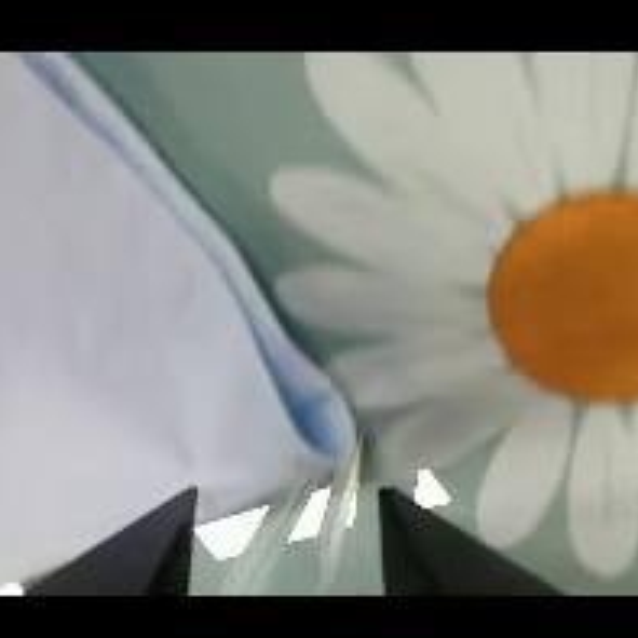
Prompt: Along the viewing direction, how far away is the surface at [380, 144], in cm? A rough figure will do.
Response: 14 cm

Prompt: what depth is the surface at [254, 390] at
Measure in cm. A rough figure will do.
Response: 18 cm

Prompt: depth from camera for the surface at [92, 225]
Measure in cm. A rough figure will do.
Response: 17 cm

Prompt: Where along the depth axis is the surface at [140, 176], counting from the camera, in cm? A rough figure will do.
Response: 16 cm

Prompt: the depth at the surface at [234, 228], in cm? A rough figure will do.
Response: 16 cm

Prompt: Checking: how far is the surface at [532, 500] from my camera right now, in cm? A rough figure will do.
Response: 17 cm

